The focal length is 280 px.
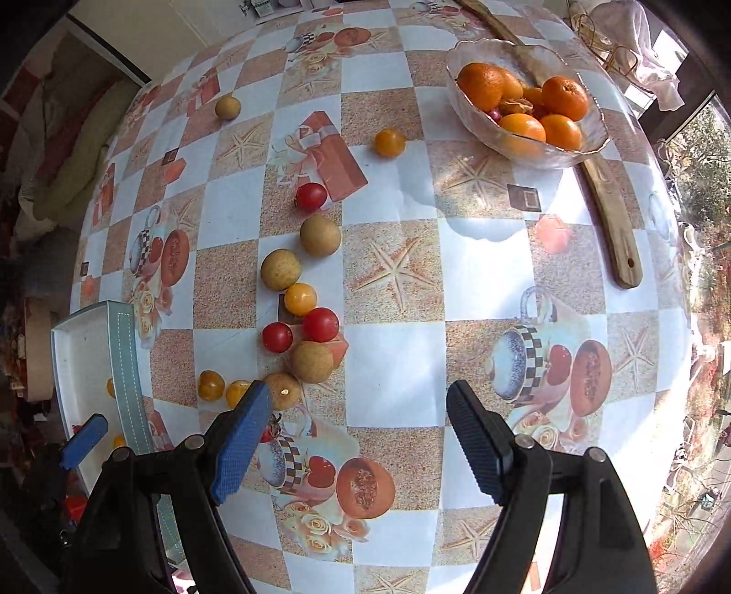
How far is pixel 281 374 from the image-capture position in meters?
0.17

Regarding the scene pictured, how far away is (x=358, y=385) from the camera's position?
173 mm

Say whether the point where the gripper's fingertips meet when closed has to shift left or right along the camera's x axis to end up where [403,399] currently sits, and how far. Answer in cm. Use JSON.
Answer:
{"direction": "right", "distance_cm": 2.7}

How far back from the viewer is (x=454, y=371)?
0.532 feet

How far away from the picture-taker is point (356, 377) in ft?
0.57

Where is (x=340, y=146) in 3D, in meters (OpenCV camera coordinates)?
(-0.014, -0.125, 0.187)

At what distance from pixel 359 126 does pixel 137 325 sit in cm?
27.2

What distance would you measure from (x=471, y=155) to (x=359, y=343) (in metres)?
0.15

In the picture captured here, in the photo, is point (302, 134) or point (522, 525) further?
point (302, 134)

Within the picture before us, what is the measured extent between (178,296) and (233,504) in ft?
0.61

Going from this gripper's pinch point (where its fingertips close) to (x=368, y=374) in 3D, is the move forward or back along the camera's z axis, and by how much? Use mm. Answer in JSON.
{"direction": "forward", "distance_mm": 43}

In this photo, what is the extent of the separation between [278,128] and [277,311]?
161 millimetres

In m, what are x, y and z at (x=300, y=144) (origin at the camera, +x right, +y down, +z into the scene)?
(-0.047, -0.134, 0.194)

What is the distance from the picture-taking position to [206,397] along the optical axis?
0.574 feet

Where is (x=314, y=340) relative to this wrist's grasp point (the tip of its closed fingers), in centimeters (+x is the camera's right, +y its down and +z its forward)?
(-2.8, -2.0, 3.8)

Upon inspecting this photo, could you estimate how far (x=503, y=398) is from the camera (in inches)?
6.08

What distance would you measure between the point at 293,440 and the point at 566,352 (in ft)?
0.64

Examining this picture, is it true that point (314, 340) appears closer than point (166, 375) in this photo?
Yes

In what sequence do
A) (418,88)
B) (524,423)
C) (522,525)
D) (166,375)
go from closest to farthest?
(522,525) < (524,423) < (418,88) < (166,375)

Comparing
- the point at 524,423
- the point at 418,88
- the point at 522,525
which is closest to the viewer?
the point at 522,525

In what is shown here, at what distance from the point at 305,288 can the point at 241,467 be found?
0.372ft

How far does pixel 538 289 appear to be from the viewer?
15.5 cm

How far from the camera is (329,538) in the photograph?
16.7 cm

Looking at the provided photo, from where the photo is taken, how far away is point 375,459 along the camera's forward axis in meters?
0.17

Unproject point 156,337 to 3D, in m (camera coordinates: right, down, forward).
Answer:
(-0.185, 0.023, 0.209)

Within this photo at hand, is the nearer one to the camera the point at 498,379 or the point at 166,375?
the point at 498,379

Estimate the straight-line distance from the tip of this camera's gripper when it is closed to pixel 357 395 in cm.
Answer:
4.6
